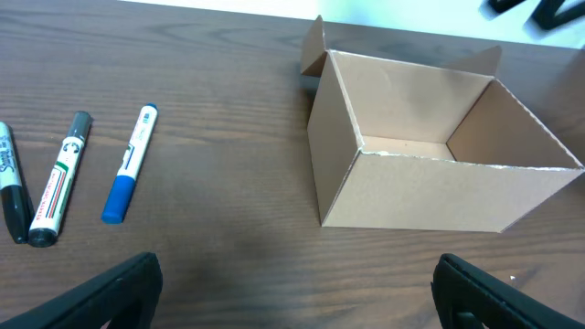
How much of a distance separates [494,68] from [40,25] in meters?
0.582

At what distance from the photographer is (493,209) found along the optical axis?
0.267m

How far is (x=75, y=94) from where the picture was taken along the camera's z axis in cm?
31.9

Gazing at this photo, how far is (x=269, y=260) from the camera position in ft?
0.768

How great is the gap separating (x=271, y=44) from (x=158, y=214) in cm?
35.1

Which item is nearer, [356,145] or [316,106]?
[356,145]

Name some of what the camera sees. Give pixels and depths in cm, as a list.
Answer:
- box (430, 150): 37.8 cm

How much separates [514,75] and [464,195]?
51.4 cm

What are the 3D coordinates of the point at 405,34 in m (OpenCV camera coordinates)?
(0.241, -0.285, 0.641)

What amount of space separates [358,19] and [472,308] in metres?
0.653

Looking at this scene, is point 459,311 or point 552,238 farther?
point 552,238

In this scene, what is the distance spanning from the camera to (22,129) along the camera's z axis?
274 mm

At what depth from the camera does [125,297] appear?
0.077 meters

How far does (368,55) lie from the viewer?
53.2 centimetres

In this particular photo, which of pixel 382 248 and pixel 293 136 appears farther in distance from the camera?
pixel 293 136

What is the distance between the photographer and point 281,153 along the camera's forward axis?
0.318 m

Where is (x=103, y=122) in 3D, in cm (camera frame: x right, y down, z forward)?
(-19.5, -4.4, 30.0)

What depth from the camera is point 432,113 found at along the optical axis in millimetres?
372
